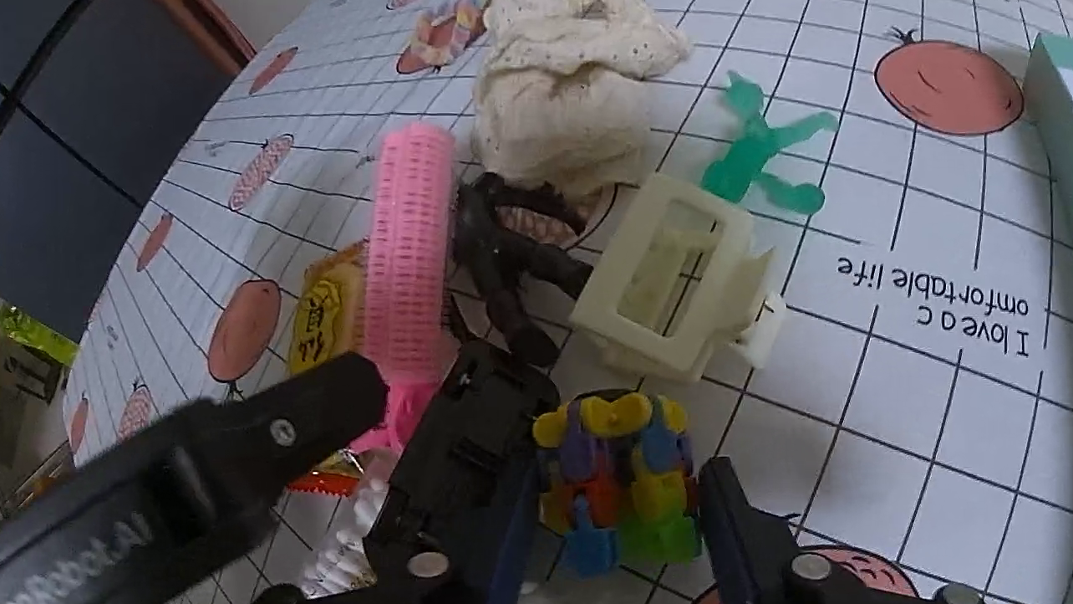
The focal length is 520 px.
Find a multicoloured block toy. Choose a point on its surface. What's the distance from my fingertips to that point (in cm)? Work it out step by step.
Where the fingertips would meet: pixel (616, 476), depth ≈ 12.9 cm
Multicoloured block toy: pixel (615, 455), depth ≈ 11.0 cm
Forward = object depth - fingertip depth = 11.0 - 12.9 = -1.9 cm
Right of the fingertips ≈ 0.0 cm
Down from the fingertips ≈ -1.0 cm
Straight-line distance = √(forward² + right² + down²) = √((-1.9)² + 0.0² + (-1.0)²) = 2.1 cm
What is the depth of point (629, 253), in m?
0.134
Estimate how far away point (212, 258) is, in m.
0.276
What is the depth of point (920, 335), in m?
0.131
